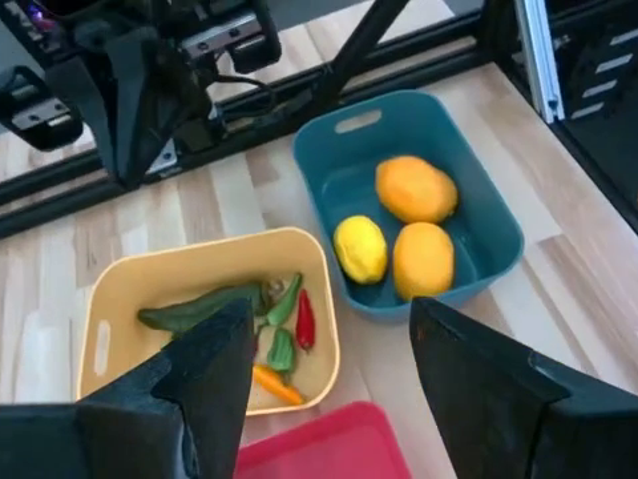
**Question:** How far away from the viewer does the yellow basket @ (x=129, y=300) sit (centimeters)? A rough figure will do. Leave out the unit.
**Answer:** 39

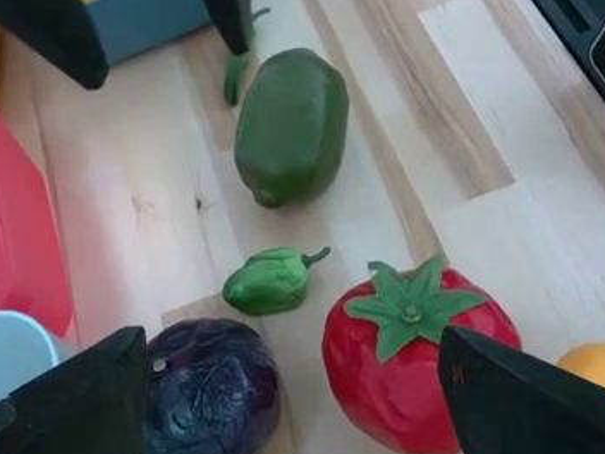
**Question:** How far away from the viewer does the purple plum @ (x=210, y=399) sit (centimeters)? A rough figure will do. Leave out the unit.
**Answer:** 19

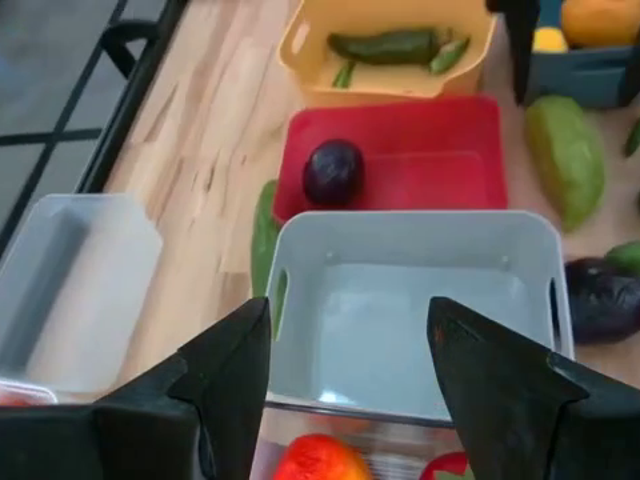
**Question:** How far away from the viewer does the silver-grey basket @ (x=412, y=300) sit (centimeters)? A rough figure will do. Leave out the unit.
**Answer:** 36

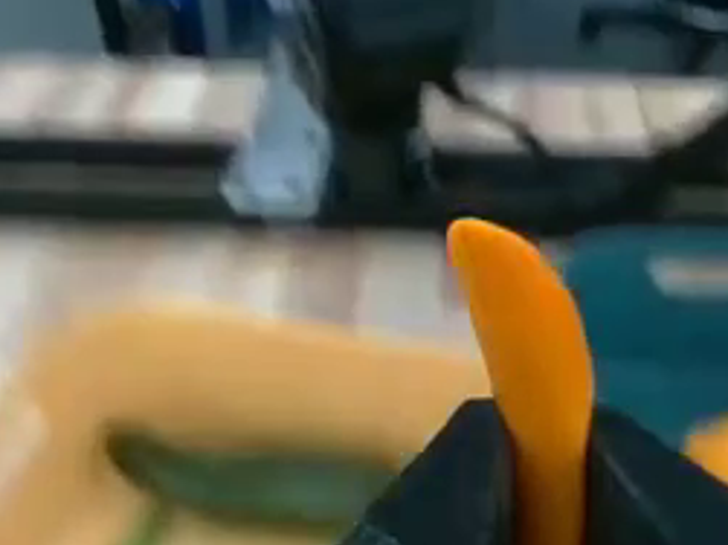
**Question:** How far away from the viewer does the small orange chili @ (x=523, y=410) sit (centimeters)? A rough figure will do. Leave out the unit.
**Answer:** 10

